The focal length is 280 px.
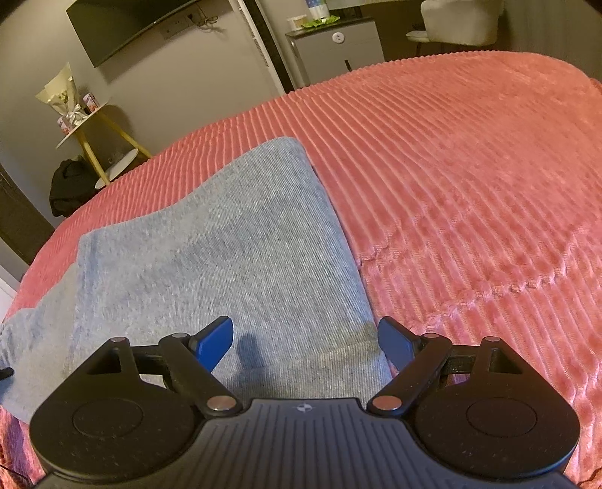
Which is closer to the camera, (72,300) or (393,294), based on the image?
(393,294)

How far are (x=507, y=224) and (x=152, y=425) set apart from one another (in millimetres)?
253

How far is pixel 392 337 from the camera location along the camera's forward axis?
11.2 centimetres

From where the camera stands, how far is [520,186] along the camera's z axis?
0.661 ft

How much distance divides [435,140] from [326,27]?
135.8cm

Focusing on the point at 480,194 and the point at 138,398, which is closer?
the point at 138,398

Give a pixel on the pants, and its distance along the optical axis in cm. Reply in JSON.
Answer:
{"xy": [211, 263], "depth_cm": 23.4}

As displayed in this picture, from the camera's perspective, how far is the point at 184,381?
0.215 feet

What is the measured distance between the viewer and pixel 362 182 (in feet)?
0.90

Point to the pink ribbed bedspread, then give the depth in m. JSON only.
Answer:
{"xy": [470, 196], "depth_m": 0.217}

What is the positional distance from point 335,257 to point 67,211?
2.30 meters

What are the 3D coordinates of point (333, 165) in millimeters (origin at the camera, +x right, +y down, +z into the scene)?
(31, -106, 305)

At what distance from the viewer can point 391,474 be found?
0.04 m

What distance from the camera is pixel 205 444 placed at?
43mm

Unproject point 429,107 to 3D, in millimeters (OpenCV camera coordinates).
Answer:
(173, -213, 325)

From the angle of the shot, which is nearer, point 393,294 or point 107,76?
point 393,294

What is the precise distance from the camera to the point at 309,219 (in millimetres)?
225

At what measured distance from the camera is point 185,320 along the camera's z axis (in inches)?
8.31

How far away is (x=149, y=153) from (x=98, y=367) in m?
2.28

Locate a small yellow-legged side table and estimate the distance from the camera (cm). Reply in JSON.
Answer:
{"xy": [90, 150], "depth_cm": 135.9}
